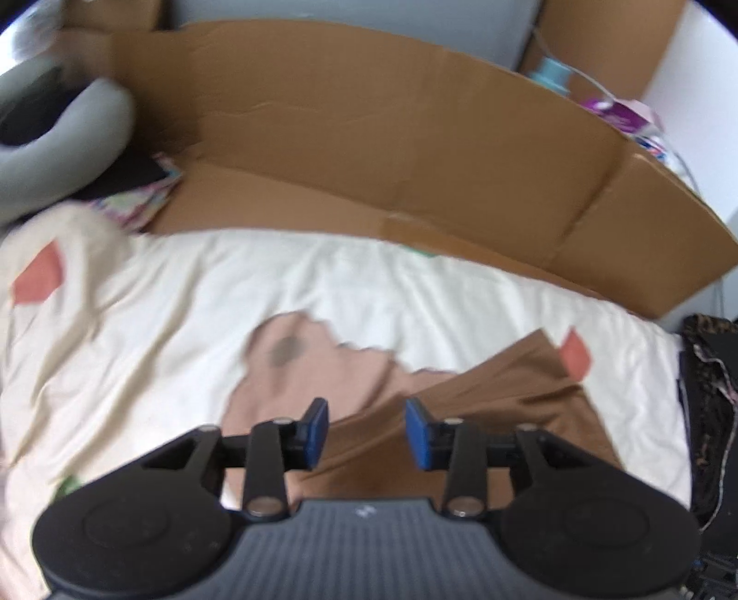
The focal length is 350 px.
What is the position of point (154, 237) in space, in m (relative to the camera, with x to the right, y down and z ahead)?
(-0.221, -0.087, 0.293)

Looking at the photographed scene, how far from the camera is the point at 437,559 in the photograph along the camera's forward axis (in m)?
0.045

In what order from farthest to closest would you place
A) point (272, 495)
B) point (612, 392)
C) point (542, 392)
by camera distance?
point (612, 392), point (542, 392), point (272, 495)

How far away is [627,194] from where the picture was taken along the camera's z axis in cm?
25.0

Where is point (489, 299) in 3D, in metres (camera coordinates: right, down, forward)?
(0.125, -0.023, 0.328)

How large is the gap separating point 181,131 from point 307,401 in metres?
0.410

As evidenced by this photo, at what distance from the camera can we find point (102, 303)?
0.787 ft

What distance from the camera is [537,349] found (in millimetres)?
281

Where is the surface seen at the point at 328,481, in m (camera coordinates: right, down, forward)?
(-0.025, 0.103, 0.200)

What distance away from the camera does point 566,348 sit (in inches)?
12.19

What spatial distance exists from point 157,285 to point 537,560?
1.045 ft

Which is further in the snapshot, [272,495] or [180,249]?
[180,249]

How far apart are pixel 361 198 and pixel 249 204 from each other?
137 mm

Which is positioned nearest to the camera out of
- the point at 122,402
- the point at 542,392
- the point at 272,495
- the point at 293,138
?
the point at 272,495

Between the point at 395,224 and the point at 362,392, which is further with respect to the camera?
the point at 395,224

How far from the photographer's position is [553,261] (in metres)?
0.373

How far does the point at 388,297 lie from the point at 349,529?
10.18 inches

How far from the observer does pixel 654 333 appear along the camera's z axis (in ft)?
1.113

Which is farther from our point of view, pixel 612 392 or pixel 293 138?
pixel 293 138

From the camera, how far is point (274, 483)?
0.213 ft

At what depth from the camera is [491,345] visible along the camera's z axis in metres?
0.298

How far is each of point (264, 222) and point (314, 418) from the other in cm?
30.1

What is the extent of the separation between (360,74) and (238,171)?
21.8 cm
